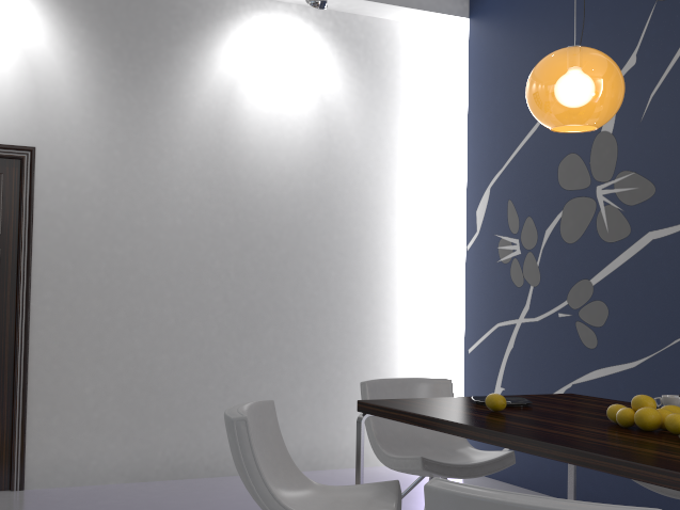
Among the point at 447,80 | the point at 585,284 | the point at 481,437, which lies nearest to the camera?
the point at 481,437

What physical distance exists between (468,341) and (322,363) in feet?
3.40

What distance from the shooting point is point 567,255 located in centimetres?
586

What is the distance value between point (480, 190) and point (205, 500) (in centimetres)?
283

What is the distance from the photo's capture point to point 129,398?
5.87 m

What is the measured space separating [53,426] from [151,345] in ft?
2.53

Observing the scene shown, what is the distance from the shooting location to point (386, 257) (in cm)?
680

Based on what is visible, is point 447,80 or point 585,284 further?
point 447,80

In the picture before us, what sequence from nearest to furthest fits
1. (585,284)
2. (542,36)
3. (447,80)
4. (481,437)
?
(481,437) < (585,284) < (542,36) < (447,80)

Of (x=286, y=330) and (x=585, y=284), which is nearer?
(x=585, y=284)

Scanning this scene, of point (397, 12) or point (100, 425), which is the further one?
point (397, 12)

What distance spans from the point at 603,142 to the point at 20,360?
3.67 meters

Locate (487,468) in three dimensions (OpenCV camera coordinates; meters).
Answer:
(0.65, 0.95, 4.25)

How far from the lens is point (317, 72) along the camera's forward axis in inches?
259

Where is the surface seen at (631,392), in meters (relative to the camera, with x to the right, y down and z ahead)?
(1.61, 0.76, 5.38)

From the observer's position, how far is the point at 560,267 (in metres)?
5.91

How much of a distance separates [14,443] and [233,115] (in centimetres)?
250

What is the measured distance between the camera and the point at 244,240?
6.28 meters

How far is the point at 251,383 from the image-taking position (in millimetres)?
6269

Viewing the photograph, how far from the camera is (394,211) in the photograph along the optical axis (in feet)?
22.5

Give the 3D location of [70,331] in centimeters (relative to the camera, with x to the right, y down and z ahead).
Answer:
(-165, 47, 570)

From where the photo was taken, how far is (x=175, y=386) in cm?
601

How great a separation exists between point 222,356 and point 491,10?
300 centimetres
